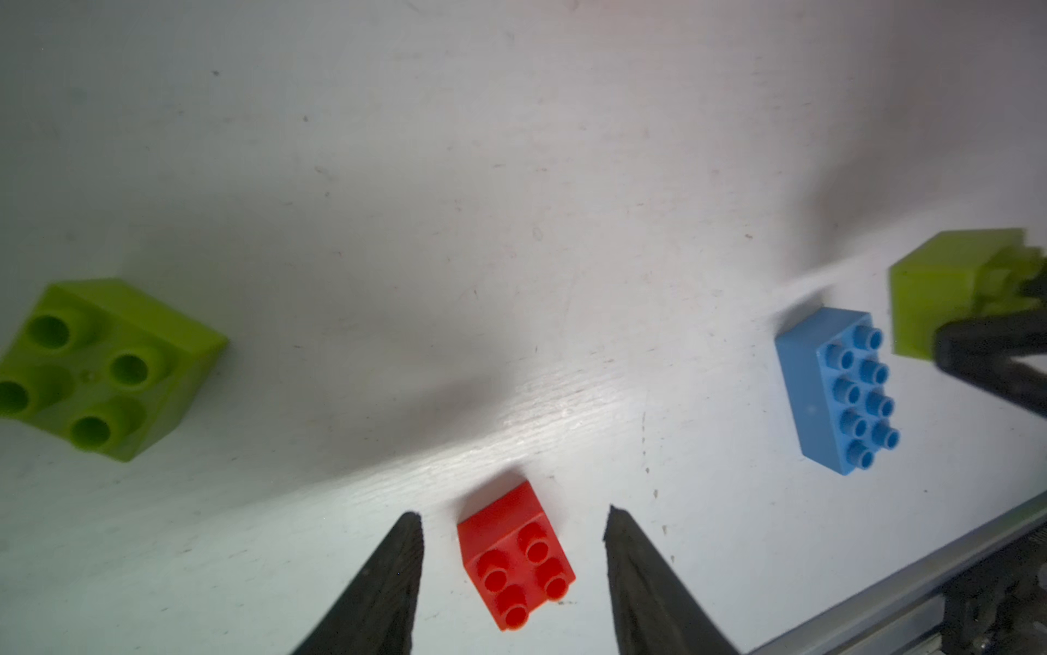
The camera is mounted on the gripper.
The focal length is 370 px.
What distance separates the red brick from the camera?
=> ~0.127 metres
Any idea how wide the red brick is?
=> ~0.031 metres
